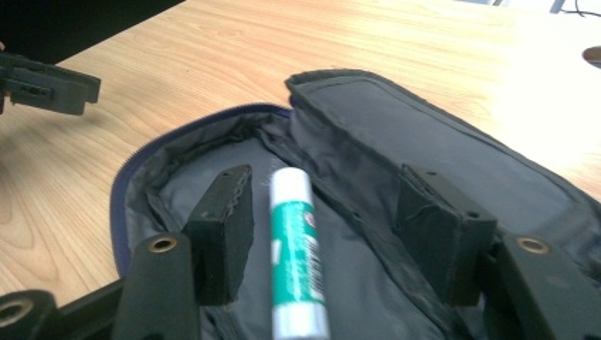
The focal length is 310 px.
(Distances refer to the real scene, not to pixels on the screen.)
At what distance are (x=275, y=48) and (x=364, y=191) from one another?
243 mm

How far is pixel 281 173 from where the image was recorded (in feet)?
0.633

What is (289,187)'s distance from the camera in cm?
18.4

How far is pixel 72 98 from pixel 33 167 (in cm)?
6.9

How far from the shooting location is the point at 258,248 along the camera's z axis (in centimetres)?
18.4

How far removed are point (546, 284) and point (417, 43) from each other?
0.338 metres

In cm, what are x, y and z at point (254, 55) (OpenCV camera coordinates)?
(-5.3, -13.1, 35.5)

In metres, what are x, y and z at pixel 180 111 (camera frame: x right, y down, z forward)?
(-0.116, -0.057, 0.298)

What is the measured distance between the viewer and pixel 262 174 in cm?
22.1

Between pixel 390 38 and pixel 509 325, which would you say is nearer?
pixel 509 325

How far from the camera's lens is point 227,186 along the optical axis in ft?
0.285

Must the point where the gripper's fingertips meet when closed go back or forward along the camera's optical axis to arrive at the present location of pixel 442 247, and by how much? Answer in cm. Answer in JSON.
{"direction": "back", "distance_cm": 3.6}

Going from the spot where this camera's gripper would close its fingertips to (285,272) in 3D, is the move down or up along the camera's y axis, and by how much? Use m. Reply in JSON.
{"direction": "down", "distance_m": 0.044}

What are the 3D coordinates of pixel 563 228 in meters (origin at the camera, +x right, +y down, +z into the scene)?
(0.126, 0.028, 0.147)

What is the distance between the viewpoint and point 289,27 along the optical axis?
0.397 m

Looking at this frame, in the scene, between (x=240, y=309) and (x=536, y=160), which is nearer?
(x=240, y=309)

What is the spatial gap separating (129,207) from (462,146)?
0.210 meters

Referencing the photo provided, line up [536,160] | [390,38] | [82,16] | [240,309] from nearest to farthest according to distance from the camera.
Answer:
[240,309]
[536,160]
[390,38]
[82,16]

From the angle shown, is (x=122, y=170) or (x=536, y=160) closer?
(x=122, y=170)

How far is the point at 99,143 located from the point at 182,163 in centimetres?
10.8

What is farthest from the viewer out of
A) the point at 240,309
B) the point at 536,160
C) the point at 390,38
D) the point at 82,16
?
the point at 82,16

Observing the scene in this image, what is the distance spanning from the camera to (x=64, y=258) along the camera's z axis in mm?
202

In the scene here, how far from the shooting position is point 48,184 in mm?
249

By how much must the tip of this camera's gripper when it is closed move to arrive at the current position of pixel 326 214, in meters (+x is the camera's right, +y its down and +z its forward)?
(0.008, 0.022, 0.084)

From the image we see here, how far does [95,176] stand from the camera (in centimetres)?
25.0

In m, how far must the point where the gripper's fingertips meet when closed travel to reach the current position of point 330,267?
0.078

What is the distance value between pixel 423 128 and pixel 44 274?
0.267 metres
